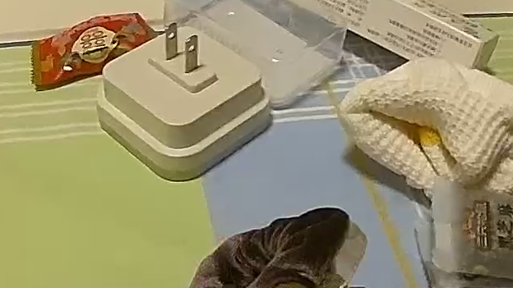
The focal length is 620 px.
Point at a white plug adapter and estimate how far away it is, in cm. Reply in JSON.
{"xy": [182, 110], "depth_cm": 25.1}
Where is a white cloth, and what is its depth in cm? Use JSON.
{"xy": [433, 121], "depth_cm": 24.6}
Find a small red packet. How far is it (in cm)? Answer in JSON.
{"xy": [76, 51], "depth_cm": 29.4}
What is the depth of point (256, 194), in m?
0.259
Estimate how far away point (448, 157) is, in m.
0.248
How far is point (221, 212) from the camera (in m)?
0.251
